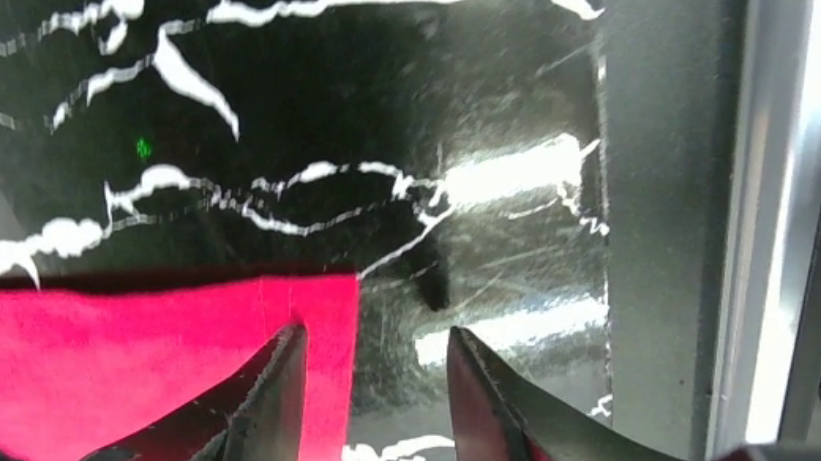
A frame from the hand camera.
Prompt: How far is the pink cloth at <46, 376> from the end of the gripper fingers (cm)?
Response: 8.2 cm

